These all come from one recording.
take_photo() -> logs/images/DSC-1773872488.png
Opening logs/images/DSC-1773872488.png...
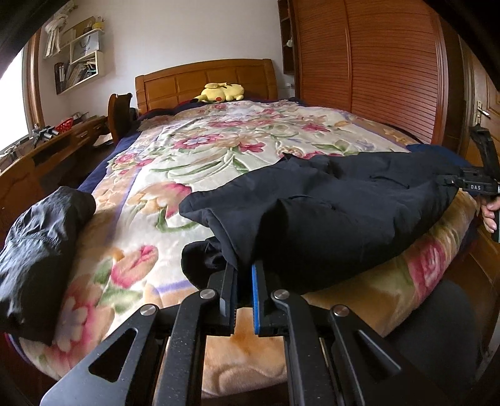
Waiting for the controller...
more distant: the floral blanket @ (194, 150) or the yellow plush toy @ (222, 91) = the yellow plush toy
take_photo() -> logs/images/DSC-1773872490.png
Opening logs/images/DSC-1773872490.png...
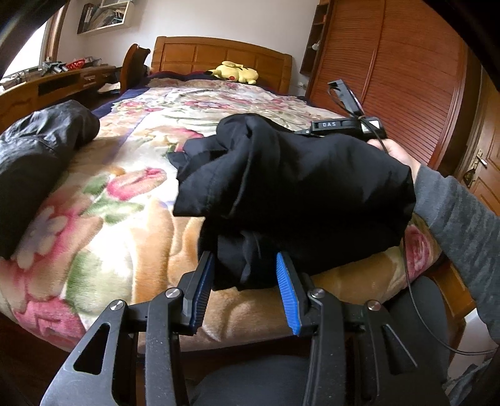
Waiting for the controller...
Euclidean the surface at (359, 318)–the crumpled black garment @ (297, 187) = 73 mm
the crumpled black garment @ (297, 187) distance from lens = 102 mm
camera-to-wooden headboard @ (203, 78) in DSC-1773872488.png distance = 1536 mm
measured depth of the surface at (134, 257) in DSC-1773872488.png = 248 mm
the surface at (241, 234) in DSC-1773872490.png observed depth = 122 mm
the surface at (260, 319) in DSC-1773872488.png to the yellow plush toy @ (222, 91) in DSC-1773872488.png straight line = 1801 mm
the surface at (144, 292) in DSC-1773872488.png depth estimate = 197 mm
